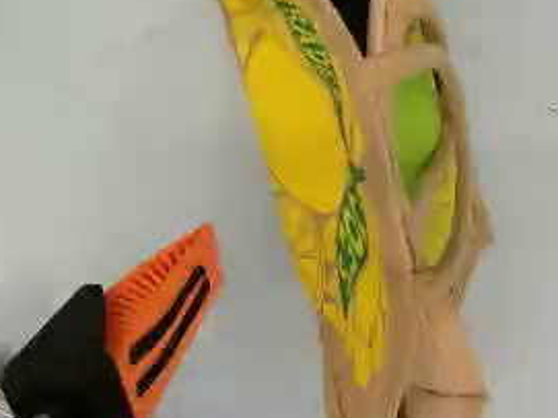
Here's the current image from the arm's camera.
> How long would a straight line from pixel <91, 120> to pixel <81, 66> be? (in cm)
5.9 centimeters
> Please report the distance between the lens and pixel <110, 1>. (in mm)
570 millimeters
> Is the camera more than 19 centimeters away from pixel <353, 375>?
yep
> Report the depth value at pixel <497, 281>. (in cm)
58.8 centimeters
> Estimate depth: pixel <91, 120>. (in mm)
611 millimeters
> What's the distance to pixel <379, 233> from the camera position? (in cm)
31.0 centimeters
